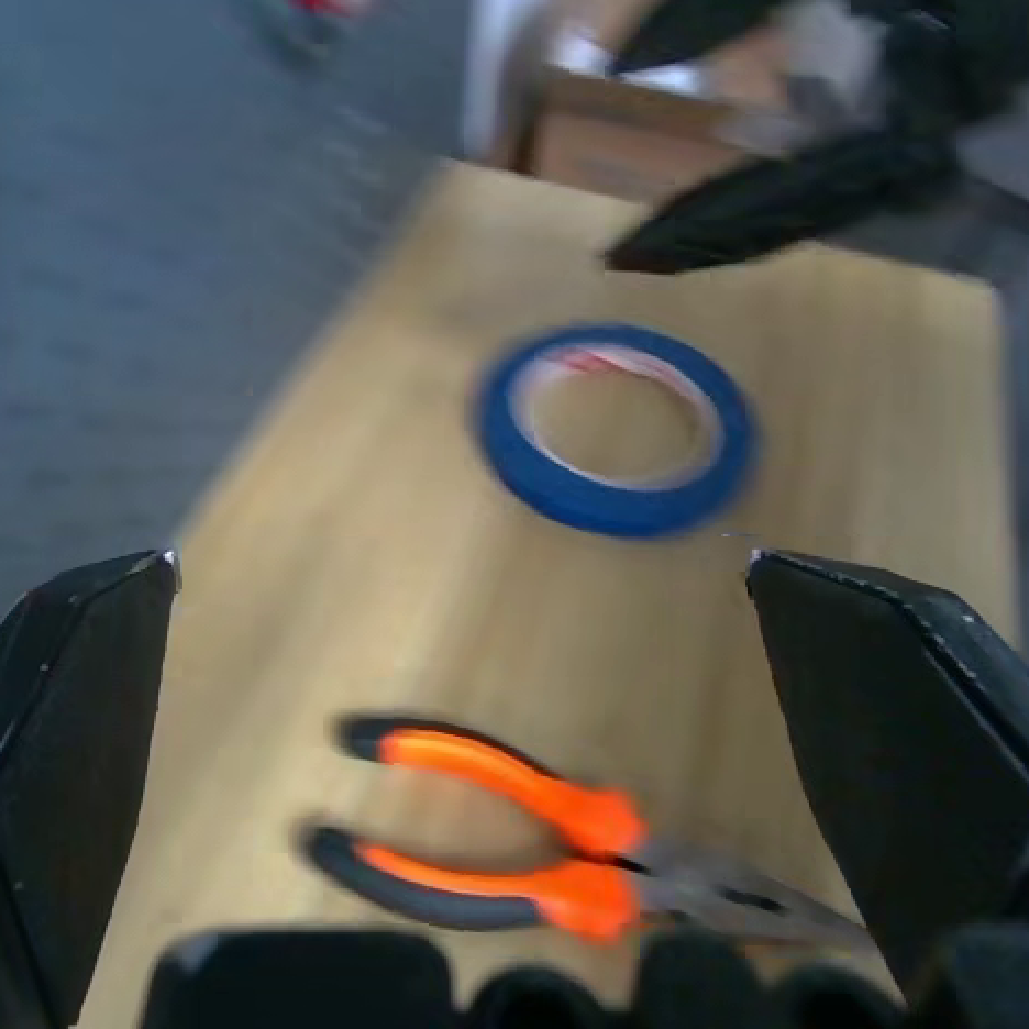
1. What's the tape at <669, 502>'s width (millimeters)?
108 mm
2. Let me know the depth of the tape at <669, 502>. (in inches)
12.7 in
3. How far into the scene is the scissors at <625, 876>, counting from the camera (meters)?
0.236 m
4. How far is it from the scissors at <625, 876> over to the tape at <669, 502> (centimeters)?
13.9 cm
